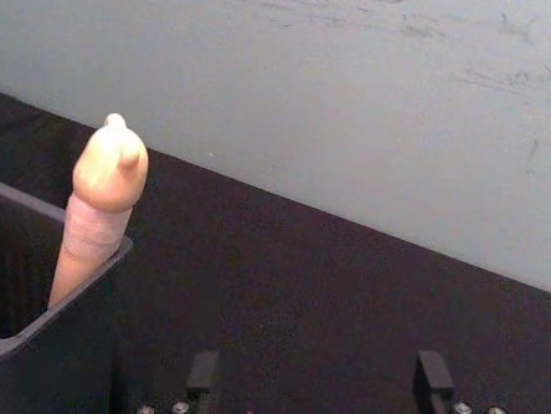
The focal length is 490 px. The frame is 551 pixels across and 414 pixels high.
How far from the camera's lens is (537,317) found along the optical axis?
356mm

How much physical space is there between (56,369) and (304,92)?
0.312m

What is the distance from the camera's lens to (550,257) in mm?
390

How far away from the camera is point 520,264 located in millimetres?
401

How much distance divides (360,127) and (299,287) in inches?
5.67

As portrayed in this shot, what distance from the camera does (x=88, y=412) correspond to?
0.164m

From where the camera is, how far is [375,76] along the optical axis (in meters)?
0.375

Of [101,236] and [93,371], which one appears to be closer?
[101,236]

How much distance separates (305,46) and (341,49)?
0.095 feet

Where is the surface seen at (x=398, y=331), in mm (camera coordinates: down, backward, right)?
(83, -321, 82)

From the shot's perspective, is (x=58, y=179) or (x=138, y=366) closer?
(x=138, y=366)

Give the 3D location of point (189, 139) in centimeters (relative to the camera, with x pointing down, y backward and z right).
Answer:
(-6.2, -45.9, -8.0)

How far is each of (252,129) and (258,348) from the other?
0.684 feet

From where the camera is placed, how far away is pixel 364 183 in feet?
1.371

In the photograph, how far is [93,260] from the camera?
13.4 cm

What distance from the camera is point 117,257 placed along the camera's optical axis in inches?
5.50

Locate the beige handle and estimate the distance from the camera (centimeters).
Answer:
(97, 214), 12.5 centimeters

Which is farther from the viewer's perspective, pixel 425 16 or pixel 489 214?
pixel 489 214
